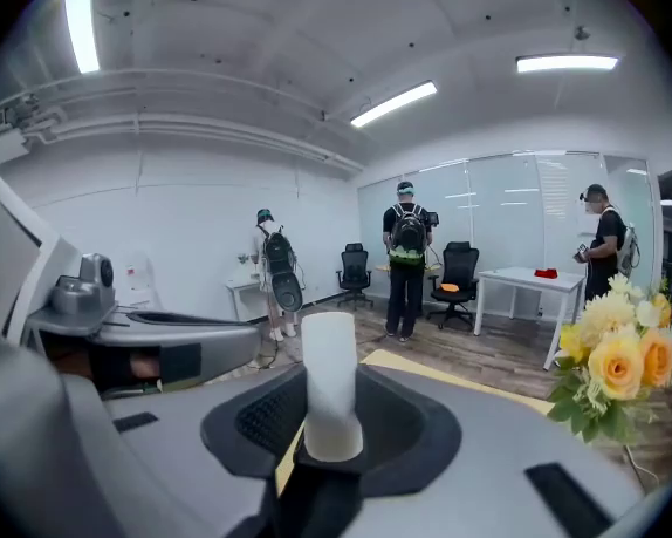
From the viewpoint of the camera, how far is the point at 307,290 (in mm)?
3380

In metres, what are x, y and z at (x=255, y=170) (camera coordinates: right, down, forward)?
(-1.325, -1.662, 2.626)

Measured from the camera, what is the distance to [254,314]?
2695 mm

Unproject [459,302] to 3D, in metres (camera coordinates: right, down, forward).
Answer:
(1.621, 0.427, 2.037)

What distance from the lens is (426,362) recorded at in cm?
148.1

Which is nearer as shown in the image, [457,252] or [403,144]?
[457,252]

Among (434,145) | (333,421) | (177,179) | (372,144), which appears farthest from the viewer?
(372,144)

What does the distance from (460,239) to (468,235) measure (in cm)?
15.3

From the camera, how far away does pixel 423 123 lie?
8.687 feet

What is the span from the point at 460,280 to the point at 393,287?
1.163m

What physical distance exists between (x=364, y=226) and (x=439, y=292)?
2.258 m

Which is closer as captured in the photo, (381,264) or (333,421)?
(333,421)

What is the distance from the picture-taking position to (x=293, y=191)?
3.111 meters

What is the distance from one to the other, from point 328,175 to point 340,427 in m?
4.190

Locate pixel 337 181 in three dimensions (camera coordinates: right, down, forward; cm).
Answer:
(4.6, -200.1, 383.8)

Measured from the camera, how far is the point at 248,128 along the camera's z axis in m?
1.950

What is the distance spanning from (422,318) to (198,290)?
3.319m

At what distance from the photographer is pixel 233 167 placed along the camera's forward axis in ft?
7.817

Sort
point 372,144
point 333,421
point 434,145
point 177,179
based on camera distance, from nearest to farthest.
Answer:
1. point 333,421
2. point 177,179
3. point 434,145
4. point 372,144

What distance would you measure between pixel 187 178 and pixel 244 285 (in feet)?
5.877

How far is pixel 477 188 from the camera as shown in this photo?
2.272 meters

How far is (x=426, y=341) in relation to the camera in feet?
6.090
